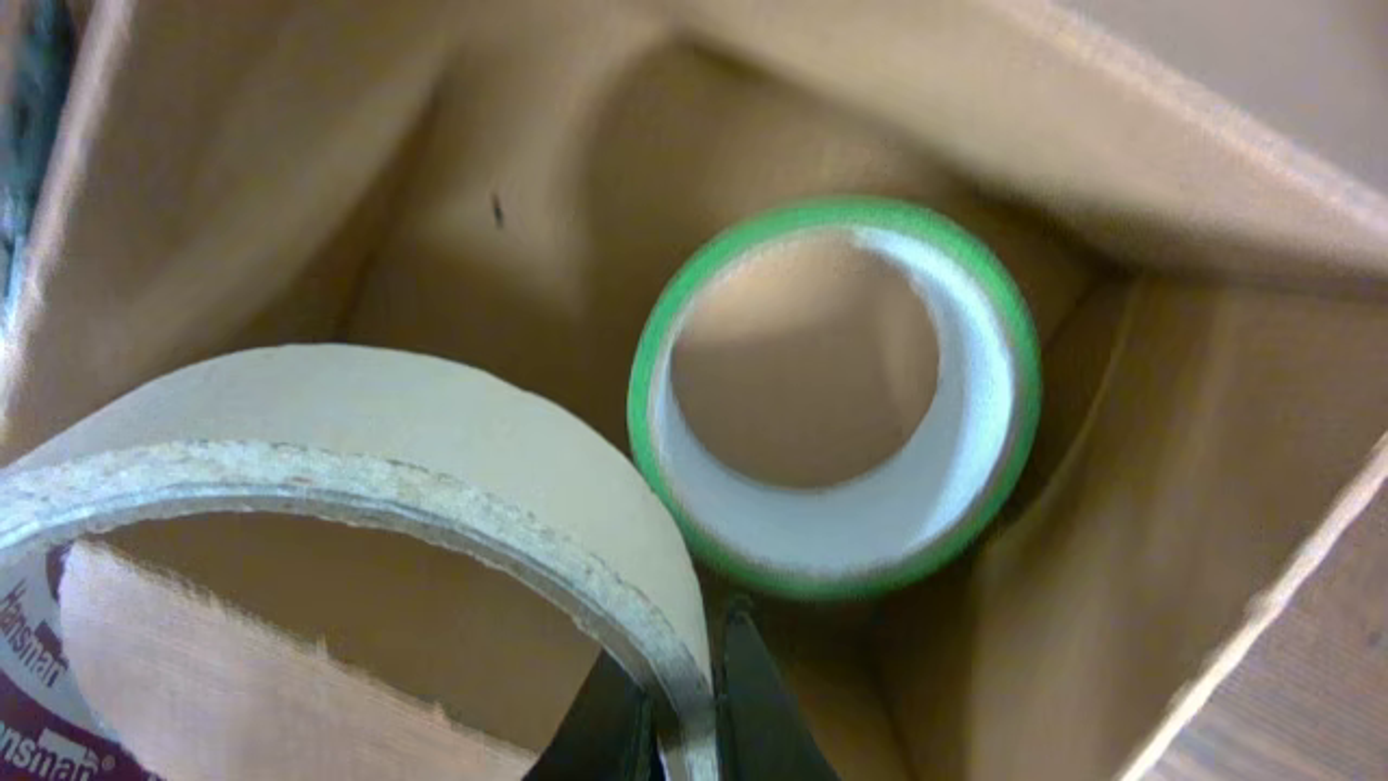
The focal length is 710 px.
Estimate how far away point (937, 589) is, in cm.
19.2
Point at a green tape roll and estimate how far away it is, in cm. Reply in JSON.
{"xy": [840, 541], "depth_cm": 18.2}
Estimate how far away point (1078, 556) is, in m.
0.15
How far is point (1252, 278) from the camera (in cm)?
13.8
